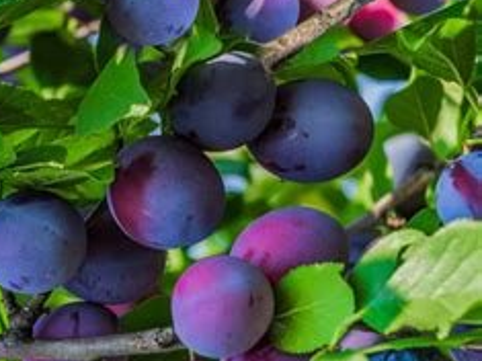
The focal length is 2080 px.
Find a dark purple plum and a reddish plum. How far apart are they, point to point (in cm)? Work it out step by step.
Dark purple plum: at (167, 193), depth ≈ 69.4 cm
Reddish plum: at (314, 132), depth ≈ 73.1 cm
Difference in the image plane ≈ 5.8 cm
Depth difference = 73.1 - 69.4 = 3.7 cm
Distance = √(difference in the image plane² + depth difference²) = √(5.8² + 3.7²) = 6.9 cm
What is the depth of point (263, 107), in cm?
71.8
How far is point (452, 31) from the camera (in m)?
0.739
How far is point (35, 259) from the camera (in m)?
0.700
